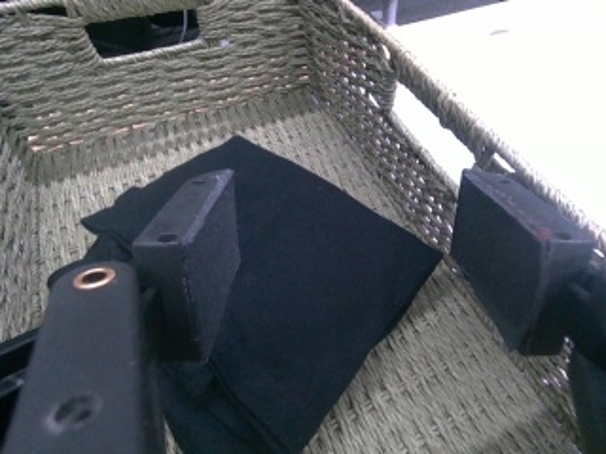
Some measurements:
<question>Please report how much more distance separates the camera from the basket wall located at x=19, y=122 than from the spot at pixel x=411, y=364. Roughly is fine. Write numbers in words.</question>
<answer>Four inches</answer>
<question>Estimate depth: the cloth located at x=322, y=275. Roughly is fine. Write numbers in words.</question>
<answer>Nine inches</answer>
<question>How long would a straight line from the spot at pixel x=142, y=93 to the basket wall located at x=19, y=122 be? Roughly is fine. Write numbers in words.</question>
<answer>Four inches</answer>
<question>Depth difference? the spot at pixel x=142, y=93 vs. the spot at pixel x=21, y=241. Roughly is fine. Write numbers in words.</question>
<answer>Three inches</answer>
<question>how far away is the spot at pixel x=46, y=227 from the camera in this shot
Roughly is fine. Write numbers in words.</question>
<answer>Twelve inches</answer>
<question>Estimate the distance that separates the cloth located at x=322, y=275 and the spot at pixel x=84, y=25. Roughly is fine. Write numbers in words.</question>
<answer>Ten inches</answer>
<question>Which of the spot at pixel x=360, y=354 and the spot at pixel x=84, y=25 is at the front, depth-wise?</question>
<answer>The spot at pixel x=360, y=354</answer>
